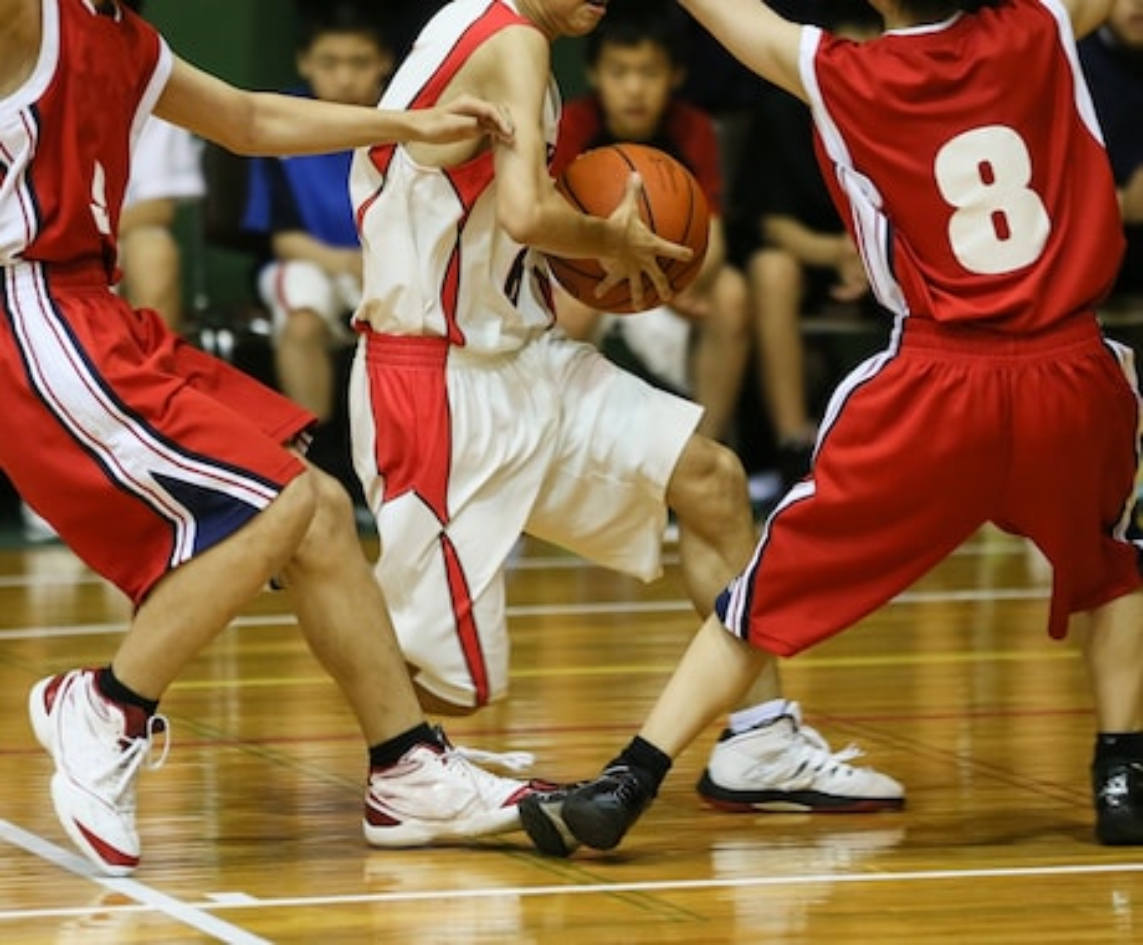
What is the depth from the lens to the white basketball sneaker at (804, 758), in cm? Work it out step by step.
Opposite edges: (696, 786), (904, 788)
Actual span parallel to the image plane ≈ 39.1 cm
Apparent span = √((904 − 696)² + (788 − 786)²) = 208 px
Focal length ≈ 5870 px
Depth = focal length × actual span ÷ apparent span = 5870 × 39.1 ÷ 208 = 1103.4 cm
